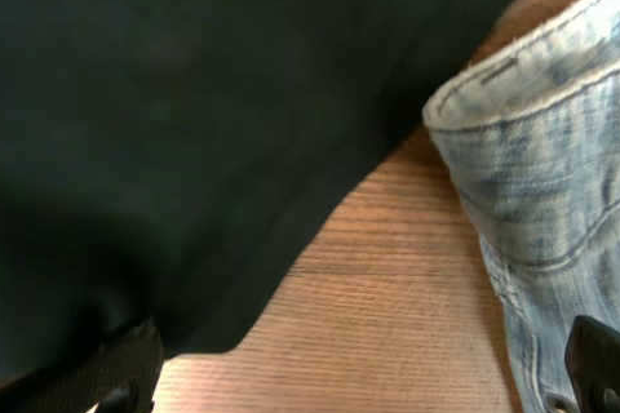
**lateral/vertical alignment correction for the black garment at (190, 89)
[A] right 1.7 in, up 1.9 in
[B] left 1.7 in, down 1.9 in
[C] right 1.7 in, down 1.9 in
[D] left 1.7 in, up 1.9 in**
[D] left 1.7 in, up 1.9 in

